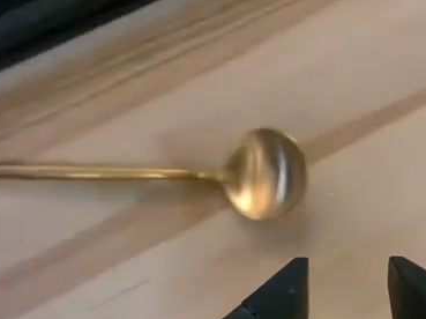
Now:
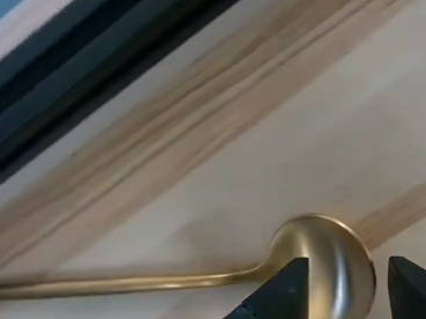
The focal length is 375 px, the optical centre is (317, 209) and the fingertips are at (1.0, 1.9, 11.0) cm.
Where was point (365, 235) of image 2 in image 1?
[306, 152]
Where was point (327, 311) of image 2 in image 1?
[269, 200]
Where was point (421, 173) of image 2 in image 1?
[349, 114]
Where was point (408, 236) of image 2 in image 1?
[337, 157]
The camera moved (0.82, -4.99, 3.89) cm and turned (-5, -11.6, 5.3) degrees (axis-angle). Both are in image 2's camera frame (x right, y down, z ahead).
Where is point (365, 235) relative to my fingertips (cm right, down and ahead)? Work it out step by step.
Match in image 1: (306, 152)
Lens distortion: small
With the camera's turn undone = (306, 152) rotated by (5, 11.6, -5.3) degrees = (376, 115)
Parallax in y = 115 − 235 = -120 px
Pixels from centre = 115 − 209 = -94 px
Depth = (focal length × move down − pixels from centre × move ahead) / parallax = (375 × (-4.99) − (-94) × 3.89) / (-120) = (-1871.25 − (-365.66)) / (-120) = -1505.59 / (-120) = 12.5 cm
Right of the camera = (x − centre x) × depth / focal length = (365 − 317) × 12.5 / 375 = 1.6 cm
Down from the camera = (y − centre y) × depth / focal length = (235 − 209) × 12.5 / 375 = 0.9 cm
From the fingertips = (right, down, depth) − fingertips = (1.6, 0.9, 12.5) − (1.0, 1.9, 11.0) = (0.6, -1.0, 1.5) cm
If I closed now, would that point be between the fingertips? no
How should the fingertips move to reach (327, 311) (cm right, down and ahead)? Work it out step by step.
Match in image 1: (269, 200)
Lens distortion: small
With the camera's turn undone = (269, 200) rotated by (5, 11.6, -5.3) degrees = (343, 168)
Parallax in y = 168 − 311 = -143 px
Pixels from centre = 168 − 209 = -41 px
Depth = (focal length × move down − pixels from centre × move ahead) / parallax = (375 × (-4.99) − (-41) × 3.89) / (-143) = (-1871.25 − (-159.49)) / (-143) = -1711.76 / (-143) = 12.0 cm
Right of the camera = (x − centre x) × depth / focal length = (327 − 317) × 12.0 / 375 = 0.3 cm
Down from the camera = (y − centre y) × depth / focal length = (311 − 209) × 12.0 / 375 = 3.3 cm
From the fingertips = (right, down, depth) − fingertips = (0.3, 3.3, 12.0) − (1.0, 1.9, 11.0) = (-0.7, 1.4, 1.0) cm
If I closed now, would that point be between the fingertips? maybe
